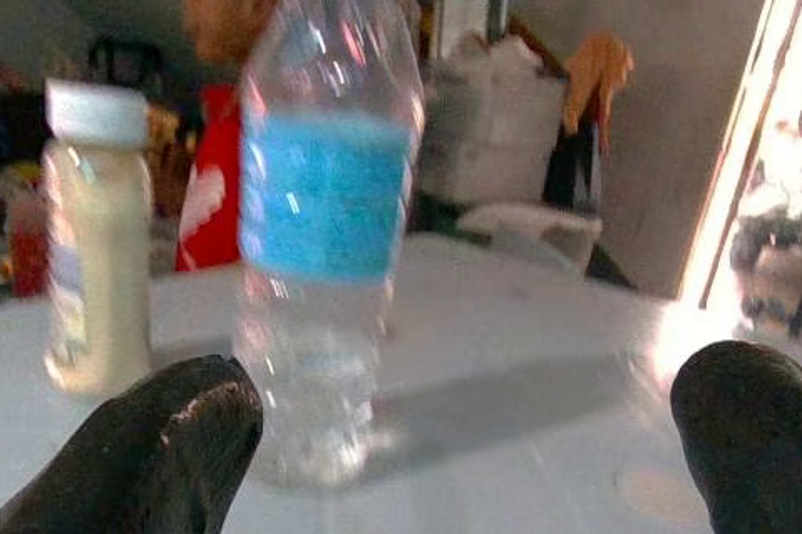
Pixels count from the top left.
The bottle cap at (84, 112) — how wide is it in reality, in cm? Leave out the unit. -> 2.2
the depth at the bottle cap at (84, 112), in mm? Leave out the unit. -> 273
